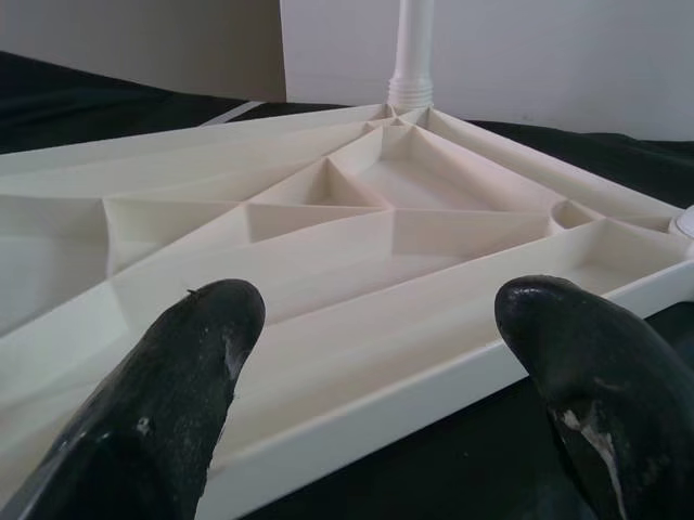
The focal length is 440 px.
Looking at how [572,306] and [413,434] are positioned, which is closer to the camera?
[572,306]

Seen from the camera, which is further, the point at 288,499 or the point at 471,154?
the point at 471,154

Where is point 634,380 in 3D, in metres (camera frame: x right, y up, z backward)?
(0.042, -0.018, -0.064)

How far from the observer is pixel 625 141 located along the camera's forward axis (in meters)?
0.46

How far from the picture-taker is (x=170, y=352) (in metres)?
0.07

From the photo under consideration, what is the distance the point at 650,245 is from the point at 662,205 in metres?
0.03

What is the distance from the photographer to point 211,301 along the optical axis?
0.08 meters

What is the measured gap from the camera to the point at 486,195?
12.55 inches

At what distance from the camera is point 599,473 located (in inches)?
2.58

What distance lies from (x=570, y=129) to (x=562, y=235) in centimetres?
28.2

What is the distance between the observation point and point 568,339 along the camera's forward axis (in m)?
0.08

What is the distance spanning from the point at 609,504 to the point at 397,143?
373 millimetres

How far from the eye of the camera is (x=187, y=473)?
0.07 m

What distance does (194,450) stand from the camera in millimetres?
68

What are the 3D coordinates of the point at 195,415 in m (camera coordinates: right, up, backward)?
(-0.024, -0.025, -0.069)

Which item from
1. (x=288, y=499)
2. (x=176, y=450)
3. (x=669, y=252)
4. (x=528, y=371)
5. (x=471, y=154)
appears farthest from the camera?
(x=471, y=154)

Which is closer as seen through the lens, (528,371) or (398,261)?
(528,371)

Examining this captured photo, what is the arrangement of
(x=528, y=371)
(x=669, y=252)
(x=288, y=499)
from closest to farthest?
(x=528, y=371), (x=288, y=499), (x=669, y=252)

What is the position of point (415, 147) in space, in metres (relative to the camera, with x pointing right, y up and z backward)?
(0.063, 0.100, -0.403)

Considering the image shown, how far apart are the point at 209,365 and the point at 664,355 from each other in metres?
0.07

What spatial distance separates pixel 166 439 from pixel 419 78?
45.1 centimetres

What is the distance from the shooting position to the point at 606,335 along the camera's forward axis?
7.1 centimetres

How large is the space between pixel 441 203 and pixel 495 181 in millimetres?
40
